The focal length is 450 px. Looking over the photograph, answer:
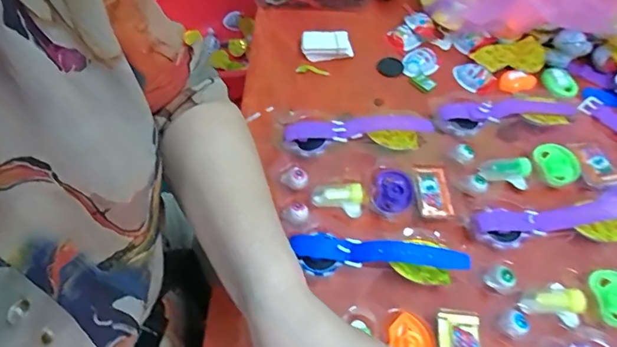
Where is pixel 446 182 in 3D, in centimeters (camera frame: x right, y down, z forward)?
(13.0, 0.8, 42.1)

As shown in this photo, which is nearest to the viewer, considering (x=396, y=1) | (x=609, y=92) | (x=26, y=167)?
(x=26, y=167)

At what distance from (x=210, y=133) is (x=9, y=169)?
4.98 inches

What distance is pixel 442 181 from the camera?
42.1cm

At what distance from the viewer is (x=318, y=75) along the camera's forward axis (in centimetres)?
52.9

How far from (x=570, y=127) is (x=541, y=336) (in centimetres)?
22.9

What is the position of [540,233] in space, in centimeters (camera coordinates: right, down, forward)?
(20.1, 5.2, 39.0)

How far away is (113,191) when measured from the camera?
0.827ft

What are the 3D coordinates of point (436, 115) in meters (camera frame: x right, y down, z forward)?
(0.133, -0.059, 0.464)

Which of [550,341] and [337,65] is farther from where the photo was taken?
[337,65]

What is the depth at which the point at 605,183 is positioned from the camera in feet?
1.372

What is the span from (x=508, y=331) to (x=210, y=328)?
0.230 m

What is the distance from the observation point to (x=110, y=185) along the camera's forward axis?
0.818 feet

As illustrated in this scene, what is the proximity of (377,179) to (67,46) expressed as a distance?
0.278 metres

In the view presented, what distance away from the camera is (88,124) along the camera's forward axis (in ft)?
0.767

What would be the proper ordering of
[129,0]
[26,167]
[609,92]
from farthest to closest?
[609,92]
[129,0]
[26,167]

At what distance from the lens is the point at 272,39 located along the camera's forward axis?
0.572 meters

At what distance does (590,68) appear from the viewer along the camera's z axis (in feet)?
1.724

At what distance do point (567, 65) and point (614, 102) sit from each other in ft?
0.229

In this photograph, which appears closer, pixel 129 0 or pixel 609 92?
pixel 129 0

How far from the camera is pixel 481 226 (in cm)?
39.1

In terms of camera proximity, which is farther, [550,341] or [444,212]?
[444,212]

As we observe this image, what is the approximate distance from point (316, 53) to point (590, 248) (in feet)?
1.151
